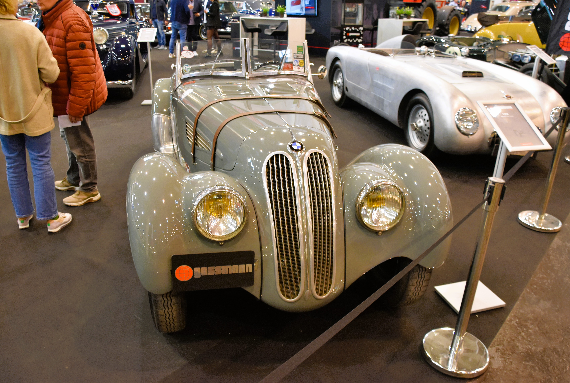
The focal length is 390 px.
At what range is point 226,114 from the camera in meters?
2.63

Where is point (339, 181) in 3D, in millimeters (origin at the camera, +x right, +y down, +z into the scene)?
(302, -53, 2166)

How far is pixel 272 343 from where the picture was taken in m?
2.13

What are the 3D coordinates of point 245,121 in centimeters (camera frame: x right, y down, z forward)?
(-24, -44, 246)

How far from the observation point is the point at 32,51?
2654mm

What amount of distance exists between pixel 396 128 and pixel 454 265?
337 centimetres

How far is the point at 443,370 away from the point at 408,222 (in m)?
0.76

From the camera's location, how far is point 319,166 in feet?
7.02

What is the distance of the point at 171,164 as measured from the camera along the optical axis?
6.92 feet

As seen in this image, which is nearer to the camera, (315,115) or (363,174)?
(363,174)

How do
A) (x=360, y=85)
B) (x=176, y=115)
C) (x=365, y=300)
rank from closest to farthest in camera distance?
1. (x=365, y=300)
2. (x=176, y=115)
3. (x=360, y=85)

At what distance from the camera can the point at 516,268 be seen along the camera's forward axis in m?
2.88

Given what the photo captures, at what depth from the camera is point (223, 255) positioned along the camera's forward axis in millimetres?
1887

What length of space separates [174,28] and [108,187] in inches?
293

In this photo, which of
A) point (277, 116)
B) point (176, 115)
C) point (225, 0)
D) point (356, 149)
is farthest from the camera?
point (225, 0)

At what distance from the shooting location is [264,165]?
2.10 metres

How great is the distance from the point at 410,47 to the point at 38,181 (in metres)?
5.64

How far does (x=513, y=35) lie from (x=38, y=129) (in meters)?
11.4

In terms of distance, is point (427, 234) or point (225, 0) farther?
point (225, 0)

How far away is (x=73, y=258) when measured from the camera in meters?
2.83

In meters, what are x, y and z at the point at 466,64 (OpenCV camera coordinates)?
(2.51, -1.77, 5.47)

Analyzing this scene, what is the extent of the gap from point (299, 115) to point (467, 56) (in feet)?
18.2

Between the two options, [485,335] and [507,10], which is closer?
[485,335]
